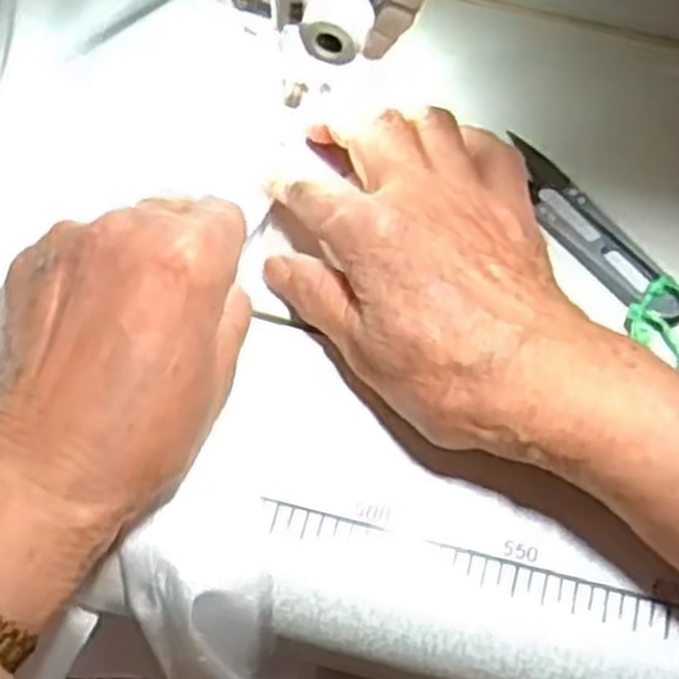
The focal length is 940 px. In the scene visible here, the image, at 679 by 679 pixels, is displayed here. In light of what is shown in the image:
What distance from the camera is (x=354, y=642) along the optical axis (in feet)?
0.97

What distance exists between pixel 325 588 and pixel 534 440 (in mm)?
82

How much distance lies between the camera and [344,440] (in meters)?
0.32

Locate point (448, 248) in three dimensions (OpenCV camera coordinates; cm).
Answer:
(3.4, -2.8, 29.8)

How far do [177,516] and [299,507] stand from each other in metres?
0.04

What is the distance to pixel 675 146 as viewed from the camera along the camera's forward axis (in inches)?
15.13

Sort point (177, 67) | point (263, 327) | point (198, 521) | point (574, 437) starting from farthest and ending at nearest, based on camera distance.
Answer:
point (177, 67) → point (263, 327) → point (198, 521) → point (574, 437)

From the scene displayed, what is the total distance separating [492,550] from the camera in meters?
0.30

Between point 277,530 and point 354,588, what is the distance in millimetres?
31

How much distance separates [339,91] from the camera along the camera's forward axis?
385mm

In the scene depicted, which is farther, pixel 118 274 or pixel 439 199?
pixel 439 199

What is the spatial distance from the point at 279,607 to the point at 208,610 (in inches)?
0.89

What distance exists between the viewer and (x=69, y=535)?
10.23 inches

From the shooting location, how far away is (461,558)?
11.76 inches

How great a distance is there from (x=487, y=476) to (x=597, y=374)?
0.06 meters

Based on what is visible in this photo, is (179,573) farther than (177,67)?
No

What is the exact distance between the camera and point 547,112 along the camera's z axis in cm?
39.4

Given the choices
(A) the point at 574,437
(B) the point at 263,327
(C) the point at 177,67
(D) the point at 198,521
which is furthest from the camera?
(C) the point at 177,67

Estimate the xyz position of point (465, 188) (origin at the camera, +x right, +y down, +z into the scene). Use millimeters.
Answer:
(43, -51, 326)

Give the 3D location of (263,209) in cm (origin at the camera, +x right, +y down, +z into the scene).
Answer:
(-2.8, -4.8, 35.9)

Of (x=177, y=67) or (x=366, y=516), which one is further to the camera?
(x=177, y=67)

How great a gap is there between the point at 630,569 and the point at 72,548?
0.17 meters

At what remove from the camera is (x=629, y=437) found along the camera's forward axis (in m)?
0.26
